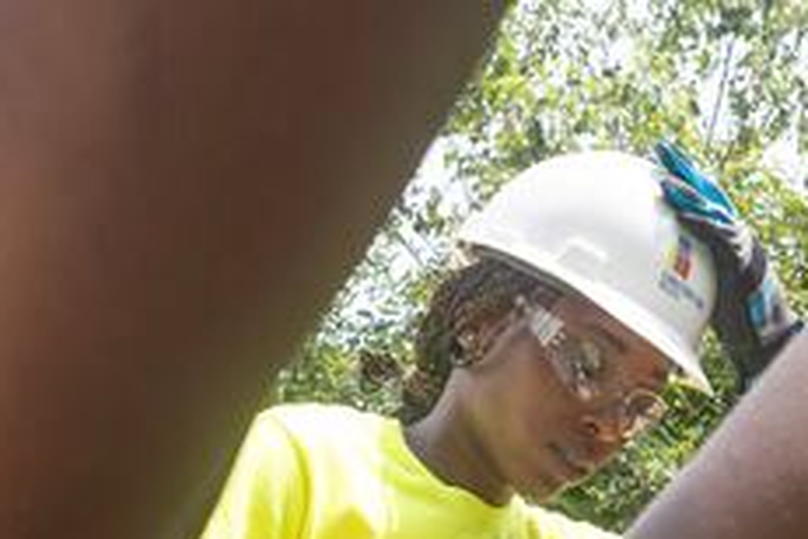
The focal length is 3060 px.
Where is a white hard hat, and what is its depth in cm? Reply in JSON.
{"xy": [606, 246], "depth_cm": 307.4}
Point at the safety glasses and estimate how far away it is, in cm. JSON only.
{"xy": [592, 376], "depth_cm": 296.4}
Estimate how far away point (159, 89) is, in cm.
125.3
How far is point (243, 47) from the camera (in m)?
1.26
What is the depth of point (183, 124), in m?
1.26
